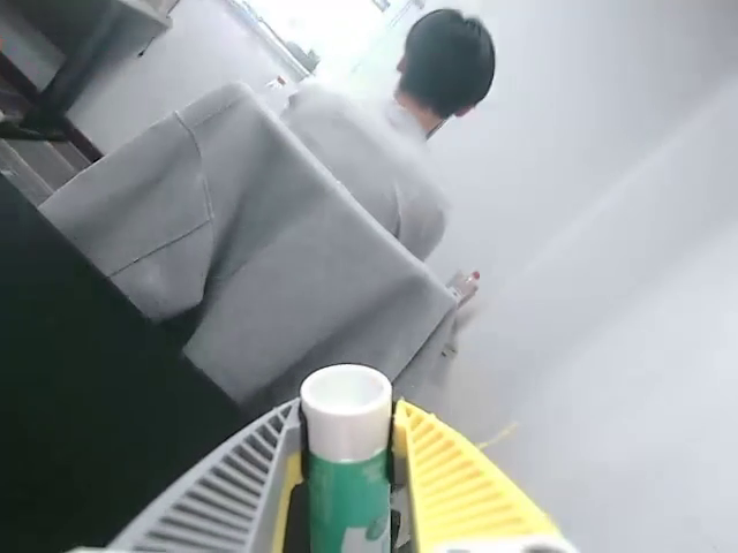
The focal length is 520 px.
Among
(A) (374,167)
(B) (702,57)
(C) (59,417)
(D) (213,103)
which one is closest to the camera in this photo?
(C) (59,417)

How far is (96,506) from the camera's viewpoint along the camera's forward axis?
1.279 feet

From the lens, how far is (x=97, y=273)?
1.873 ft

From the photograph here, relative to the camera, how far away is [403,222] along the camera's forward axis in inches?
37.25

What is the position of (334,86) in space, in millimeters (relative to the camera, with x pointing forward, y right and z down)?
(963, -40, -338)

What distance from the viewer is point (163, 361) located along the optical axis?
556mm

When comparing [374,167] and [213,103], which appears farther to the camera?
[374,167]

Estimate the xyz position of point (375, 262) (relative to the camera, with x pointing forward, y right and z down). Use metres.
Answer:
(0.704, 0.025, -0.012)

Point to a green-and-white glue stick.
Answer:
[347, 485]

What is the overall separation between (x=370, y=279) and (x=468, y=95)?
0.492 meters

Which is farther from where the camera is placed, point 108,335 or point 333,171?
point 333,171

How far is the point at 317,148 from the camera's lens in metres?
0.907

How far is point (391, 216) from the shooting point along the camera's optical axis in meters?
0.933

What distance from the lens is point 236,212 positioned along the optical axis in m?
0.701

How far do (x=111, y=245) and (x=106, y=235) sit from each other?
0.57 inches

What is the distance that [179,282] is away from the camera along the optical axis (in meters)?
0.702

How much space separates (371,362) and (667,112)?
168.7 centimetres

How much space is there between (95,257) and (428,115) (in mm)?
649
